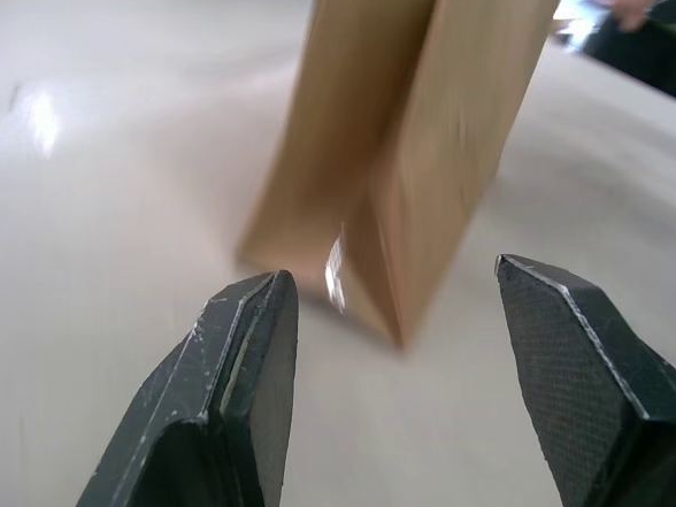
How far do you reckon the surface at (240, 359) is from the surface at (598, 310)?
Answer: 2.1 in
Estimate the camera's range to the surface at (224, 502).
Answer: 2.4 in
Report the point-to-point distance between the surface at (581, 374) and the surface at (224, 502).
Answer: 2.1 in
Taking 1 in as the threshold, is the surface at (598, 310) beyond it from the camera?
Answer: yes
If I'm looking through this camera, how far away is the surface at (569, 425)?
Answer: 2.7 in
I need the actual distance from the surface at (586, 462) to the surface at (569, 425), not the on-screen one.
Answer: 0.2 in
What's the distance from my viewpoint to the surface at (586, 462)?
Answer: 2.5 in
